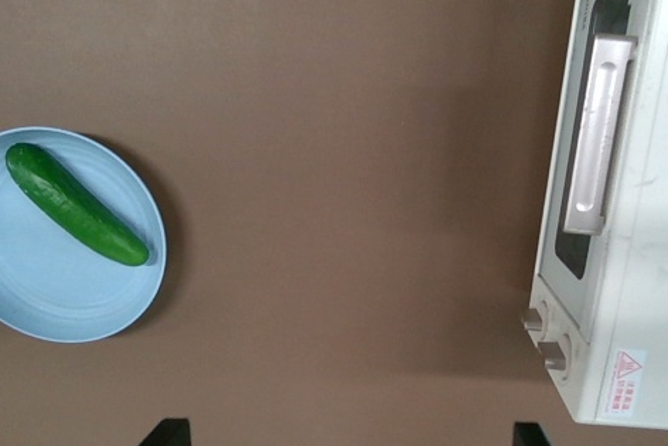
The vertical direction in the image that takes the gripper toward the silver bar handle is up.
Horizontally, the red warning triangle sticker falls on this side of the gripper in the photo: right
For the silver bar handle to line up with the gripper, a person would need to move it in this view to the left.
Vertical direction in the photo, the silver bar handle to the red warning triangle sticker: down.
